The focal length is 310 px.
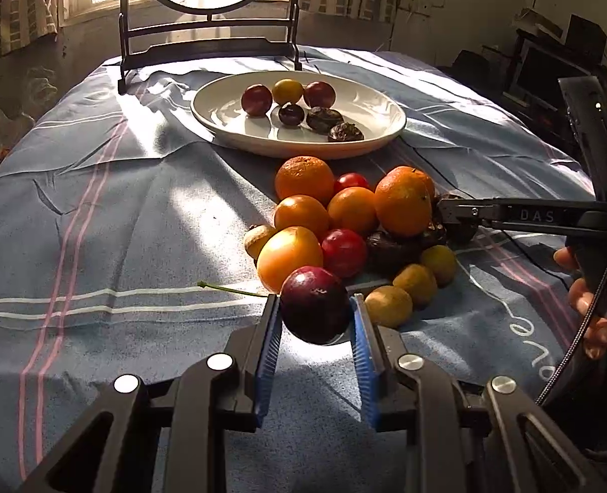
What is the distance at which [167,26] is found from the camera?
0.439m

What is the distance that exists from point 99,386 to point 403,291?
6.62 inches

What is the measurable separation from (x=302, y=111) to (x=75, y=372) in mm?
327

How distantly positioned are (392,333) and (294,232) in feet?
0.297

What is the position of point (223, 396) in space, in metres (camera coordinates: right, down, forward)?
(-0.021, 0.039, 0.072)

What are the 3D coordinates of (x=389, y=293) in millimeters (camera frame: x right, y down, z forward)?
(47, 26, 163)

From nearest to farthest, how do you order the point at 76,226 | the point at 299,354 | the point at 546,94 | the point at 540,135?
1. the point at 299,354
2. the point at 76,226
3. the point at 540,135
4. the point at 546,94

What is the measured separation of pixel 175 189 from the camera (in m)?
0.247

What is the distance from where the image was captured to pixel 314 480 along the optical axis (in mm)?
99

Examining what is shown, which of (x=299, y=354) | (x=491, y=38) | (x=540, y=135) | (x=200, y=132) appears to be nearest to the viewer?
(x=299, y=354)

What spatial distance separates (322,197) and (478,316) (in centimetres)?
13.7

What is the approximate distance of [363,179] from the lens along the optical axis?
24.0cm

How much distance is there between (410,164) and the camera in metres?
0.317

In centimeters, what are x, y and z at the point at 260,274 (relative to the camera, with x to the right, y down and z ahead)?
(-2.4, 1.6, 16.9)

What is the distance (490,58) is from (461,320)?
1.754 metres

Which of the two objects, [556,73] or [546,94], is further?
[546,94]

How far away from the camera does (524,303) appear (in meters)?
0.173

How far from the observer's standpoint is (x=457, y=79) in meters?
1.167

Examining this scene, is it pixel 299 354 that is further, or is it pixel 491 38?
pixel 491 38

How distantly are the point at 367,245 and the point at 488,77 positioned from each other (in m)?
1.410

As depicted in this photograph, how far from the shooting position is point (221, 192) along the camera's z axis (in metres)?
0.245

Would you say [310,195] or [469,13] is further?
[469,13]

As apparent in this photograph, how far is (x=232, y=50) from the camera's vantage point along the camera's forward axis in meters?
0.522
